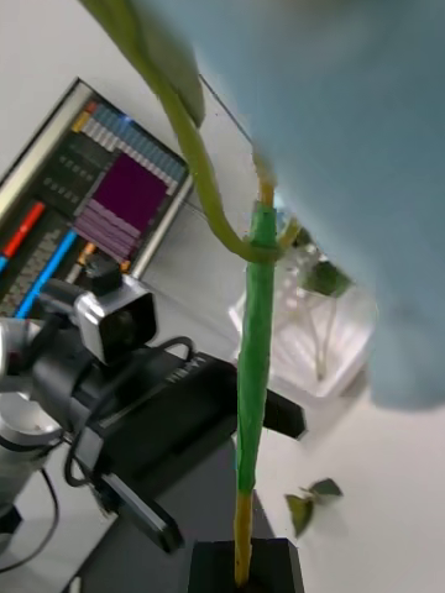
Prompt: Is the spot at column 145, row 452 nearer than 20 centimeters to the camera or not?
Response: no

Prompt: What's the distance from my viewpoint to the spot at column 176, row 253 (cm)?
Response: I'd say 235 centimeters.

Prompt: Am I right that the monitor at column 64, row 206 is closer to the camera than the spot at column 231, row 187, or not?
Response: yes

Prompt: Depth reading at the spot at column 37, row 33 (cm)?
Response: Around 199 centimeters.

